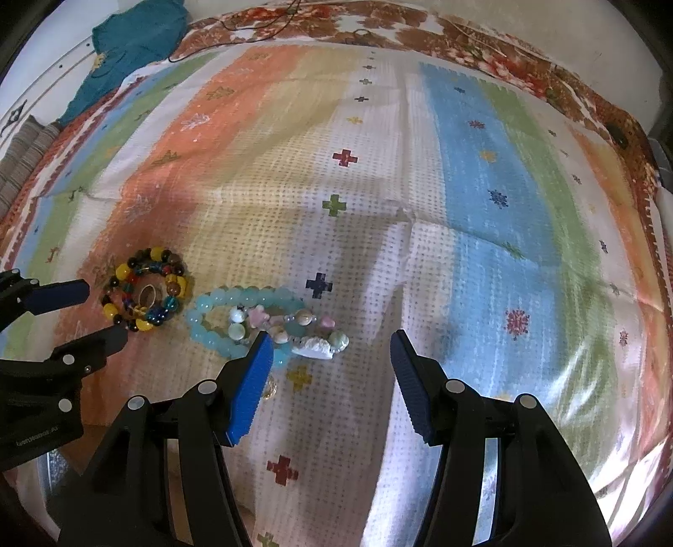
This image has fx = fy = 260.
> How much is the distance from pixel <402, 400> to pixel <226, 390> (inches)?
3.8 in
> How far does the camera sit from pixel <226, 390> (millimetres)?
76 mm
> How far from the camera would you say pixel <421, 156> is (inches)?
8.0 in
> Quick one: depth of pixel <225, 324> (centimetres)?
14.7 cm
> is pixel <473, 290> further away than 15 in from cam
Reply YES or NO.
NO
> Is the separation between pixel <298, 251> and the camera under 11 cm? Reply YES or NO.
NO
